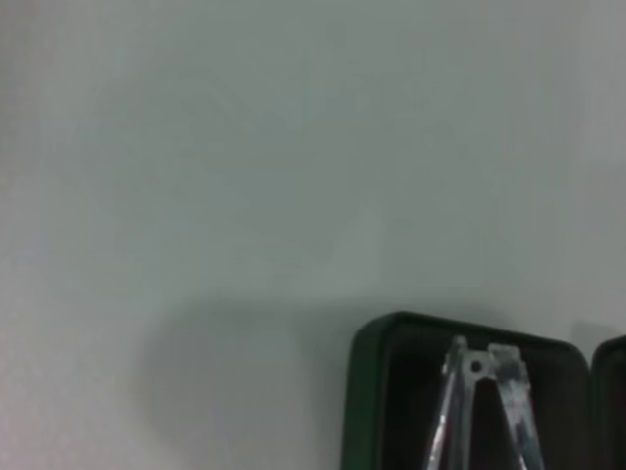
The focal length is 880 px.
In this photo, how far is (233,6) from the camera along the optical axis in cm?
21.6

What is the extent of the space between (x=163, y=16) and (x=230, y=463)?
103 mm

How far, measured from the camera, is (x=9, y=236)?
18.1 centimetres

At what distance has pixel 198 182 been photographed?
0.663 feet

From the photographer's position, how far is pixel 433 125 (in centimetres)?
23.6

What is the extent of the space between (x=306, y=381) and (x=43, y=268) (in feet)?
0.210

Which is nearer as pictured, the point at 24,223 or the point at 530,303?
the point at 24,223

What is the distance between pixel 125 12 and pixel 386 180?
7.6 cm

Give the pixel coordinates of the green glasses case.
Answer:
[397,448]

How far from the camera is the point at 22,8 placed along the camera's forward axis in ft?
0.631

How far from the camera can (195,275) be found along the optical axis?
19.7 cm

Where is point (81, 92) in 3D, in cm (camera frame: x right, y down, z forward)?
(-5.1, -3.1, 19.4)

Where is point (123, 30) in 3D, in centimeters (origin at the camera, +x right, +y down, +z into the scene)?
(-4.3, -4.7, 20.2)

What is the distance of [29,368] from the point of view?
0.584 feet

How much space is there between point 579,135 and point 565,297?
0.049 meters

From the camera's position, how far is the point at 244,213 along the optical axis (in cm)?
20.6
